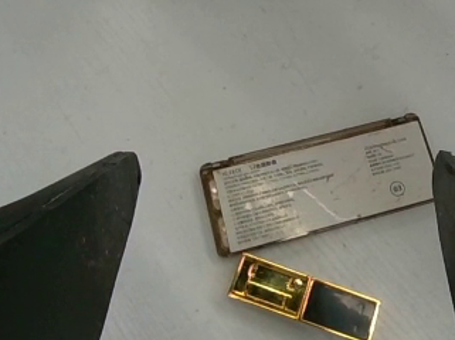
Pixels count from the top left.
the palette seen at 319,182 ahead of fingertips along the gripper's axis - 7.9 centimetres
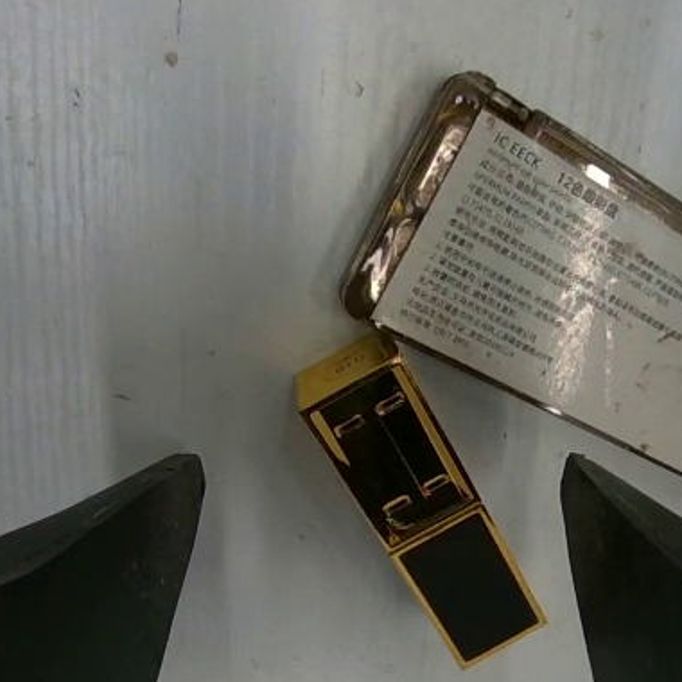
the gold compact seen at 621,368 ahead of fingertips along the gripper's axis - 2.0 centimetres
